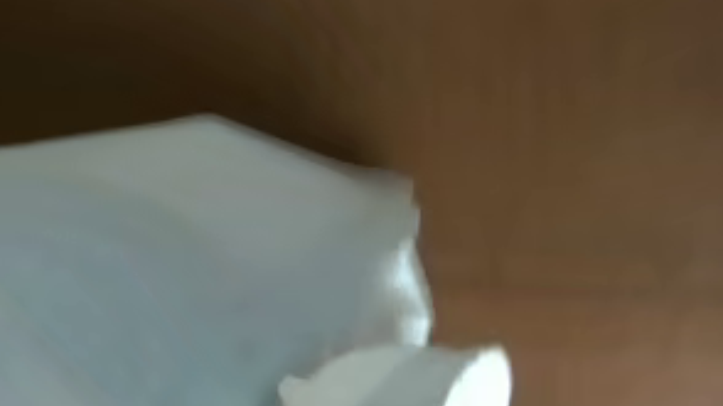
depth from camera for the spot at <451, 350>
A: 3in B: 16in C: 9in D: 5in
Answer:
B
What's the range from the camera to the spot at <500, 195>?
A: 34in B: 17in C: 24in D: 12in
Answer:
B
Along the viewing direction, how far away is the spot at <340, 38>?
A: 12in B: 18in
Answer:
B
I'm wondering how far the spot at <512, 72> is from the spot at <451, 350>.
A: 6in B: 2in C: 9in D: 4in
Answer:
A
